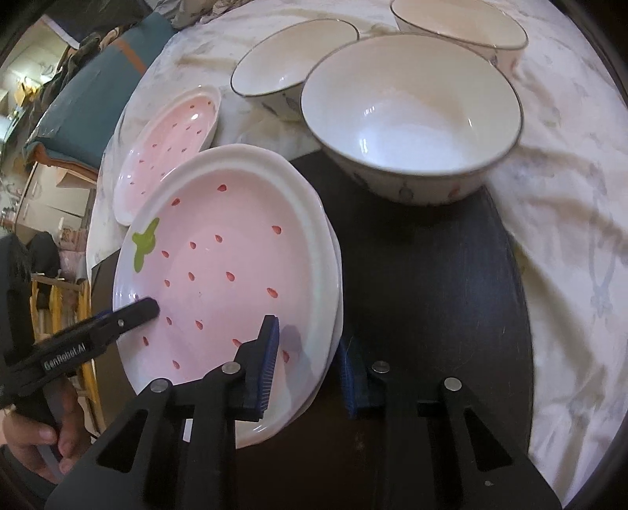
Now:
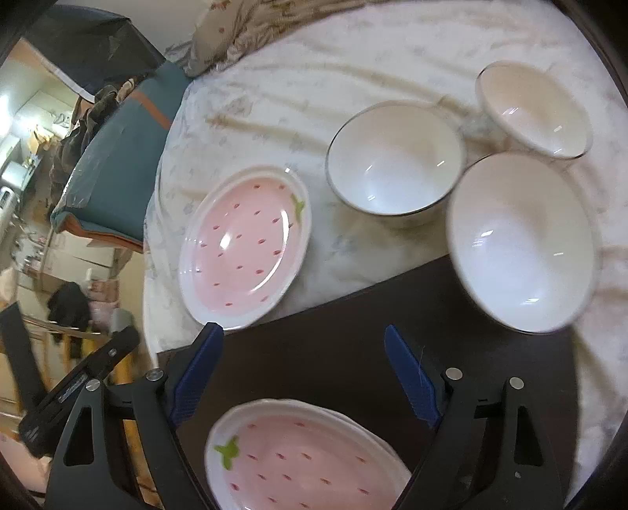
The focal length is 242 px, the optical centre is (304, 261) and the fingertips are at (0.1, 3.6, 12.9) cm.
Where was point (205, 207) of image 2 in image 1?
[148, 129]
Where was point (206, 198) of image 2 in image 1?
[150, 122]
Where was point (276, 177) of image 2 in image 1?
[206, 96]
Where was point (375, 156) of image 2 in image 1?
[288, 69]
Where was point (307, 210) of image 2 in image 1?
[216, 113]
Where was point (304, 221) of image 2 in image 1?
[211, 123]
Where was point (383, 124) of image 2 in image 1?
[298, 40]
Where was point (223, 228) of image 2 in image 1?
[160, 145]
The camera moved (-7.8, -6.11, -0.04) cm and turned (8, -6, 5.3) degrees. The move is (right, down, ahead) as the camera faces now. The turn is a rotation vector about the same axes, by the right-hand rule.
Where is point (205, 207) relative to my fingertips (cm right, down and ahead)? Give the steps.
Same point in image 1: (148, 129)
Lens distortion: too large to triangulate
Depth by eye ≈ 30.9 cm
Right of the camera ≈ -13.6 cm
Down from the camera ≈ -7.4 cm
From the fingertips = (right, down, depth) - fingertips = (-13.6, -7.4, 30.9) - (0.1, 3.6, 12.9) = (-13.7, -11.0, 18.0) cm
Would the fingertips close on that exact spot? no
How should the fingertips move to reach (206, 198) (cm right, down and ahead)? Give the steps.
Same point in image 1: (150, 122)
Lens distortion: too large to triangulate
Depth by eye ≈ 30.9 cm
Right of the camera ≈ -13.6 cm
Down from the camera ≈ -8.7 cm
From the fingertips = (right, down, depth) - fingertips = (-13.6, -8.7, 30.9) - (0.1, 3.6, 12.9) = (-13.7, -12.3, 18.0) cm
Would the fingertips close on that exact spot? no
